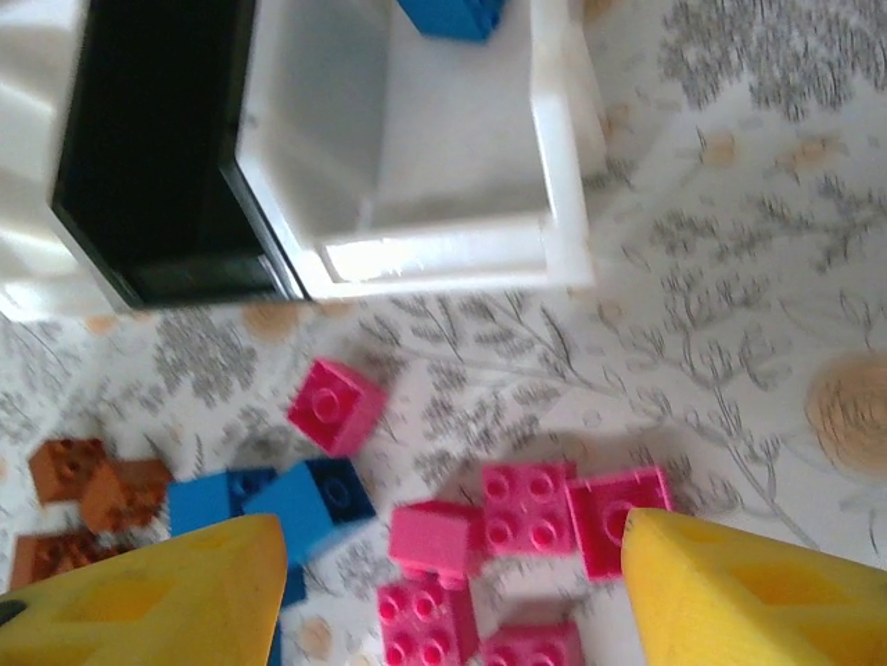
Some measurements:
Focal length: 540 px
Say which is more distant from the camera: the small blue plastic brick at pixel (319, 500) or the orange-brown lego at pixel (63, 464). Reply in plain English. Between the small blue plastic brick at pixel (319, 500) and the orange-brown lego at pixel (63, 464), the greater distance from the camera belongs to the orange-brown lego.
Give me the width of the pink brick at pixel (337, 408), please. I need it in cm. Roughly is fine. Reply in plain English. The pink brick at pixel (337, 408) is roughly 4 cm across.
What distance is there between the pink brick at pixel (337, 408) and the small blue plastic brick at pixel (319, 500), in cm? Roughly is fine. Reply in plain English. The distance separating the pink brick at pixel (337, 408) and the small blue plastic brick at pixel (319, 500) is roughly 4 cm.
